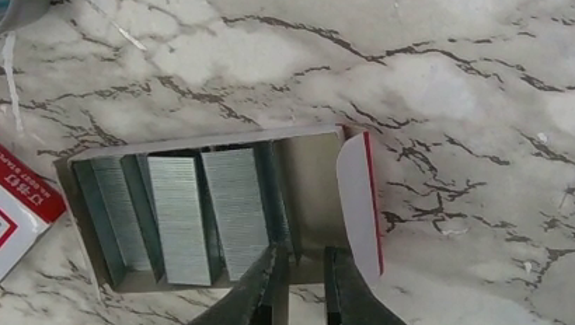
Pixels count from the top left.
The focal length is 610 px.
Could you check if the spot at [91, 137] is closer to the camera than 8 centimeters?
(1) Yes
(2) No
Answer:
(2)
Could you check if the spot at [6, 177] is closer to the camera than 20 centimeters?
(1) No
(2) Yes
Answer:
(2)
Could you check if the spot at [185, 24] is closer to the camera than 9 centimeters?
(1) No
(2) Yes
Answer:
(1)
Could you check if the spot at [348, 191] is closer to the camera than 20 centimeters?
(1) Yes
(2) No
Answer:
(1)
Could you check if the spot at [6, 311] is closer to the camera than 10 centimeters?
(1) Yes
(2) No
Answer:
(2)
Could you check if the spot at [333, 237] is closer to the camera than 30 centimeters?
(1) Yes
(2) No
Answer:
(1)
